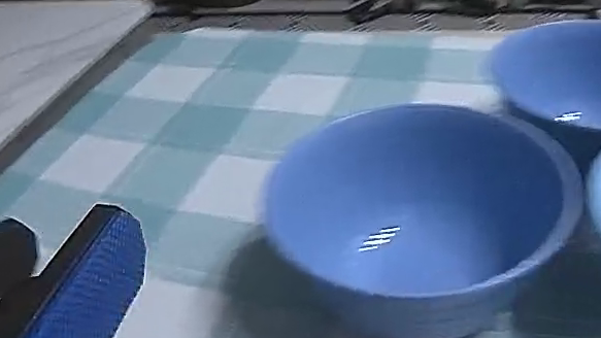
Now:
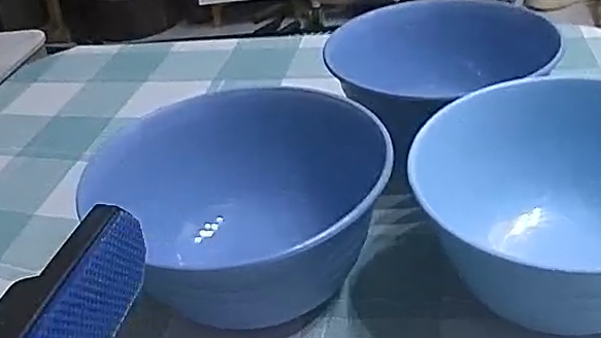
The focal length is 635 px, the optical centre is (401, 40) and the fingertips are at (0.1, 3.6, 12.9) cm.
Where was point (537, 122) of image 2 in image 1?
out of view
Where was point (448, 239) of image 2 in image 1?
out of view
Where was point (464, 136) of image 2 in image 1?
out of view
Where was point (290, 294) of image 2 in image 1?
[479, 315]
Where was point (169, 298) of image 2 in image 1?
[340, 310]
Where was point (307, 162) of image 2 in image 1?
[484, 183]
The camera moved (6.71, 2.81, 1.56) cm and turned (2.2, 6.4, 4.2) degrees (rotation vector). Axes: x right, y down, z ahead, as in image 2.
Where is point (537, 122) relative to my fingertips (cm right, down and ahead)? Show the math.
In image 1: out of view, so can't triangulate
Estimated depth ≈ 37.0 cm
Right of the camera ≈ 8.1 cm
Down from the camera ≈ 4.9 cm
Offset = (right, down, depth) - fingertips = (8.1, 4.9, 37.0) - (0.1, 3.6, 12.9) = (8.0, 1.3, 24.1) cm
Is that point where the fingertips would close? no
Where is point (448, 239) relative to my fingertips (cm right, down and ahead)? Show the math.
In image 1: out of view, so can't triangulate
Estimated depth ≈ 25.9 cm
Right of the camera ≈ 2.0 cm
Down from the camera ≈ 8.4 cm
Offset = (right, down, depth) - fingertips = (2.0, 8.4, 25.9) - (0.1, 3.6, 12.9) = (1.9, 4.8, 13.0) cm
Is that point where the fingertips would close? no
